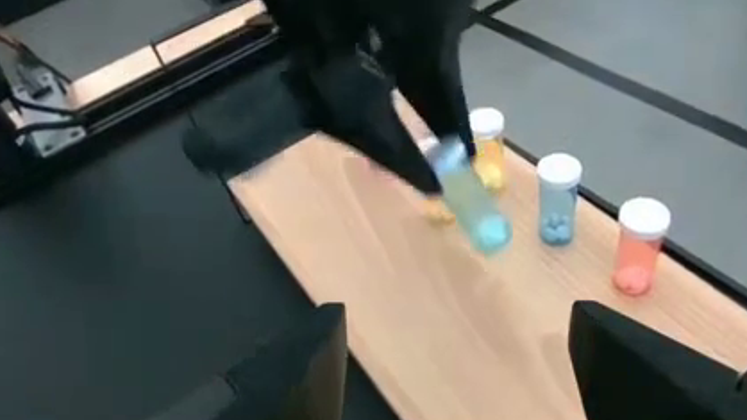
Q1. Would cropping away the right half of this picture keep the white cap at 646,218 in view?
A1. No

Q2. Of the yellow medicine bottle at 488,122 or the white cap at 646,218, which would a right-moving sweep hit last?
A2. The white cap

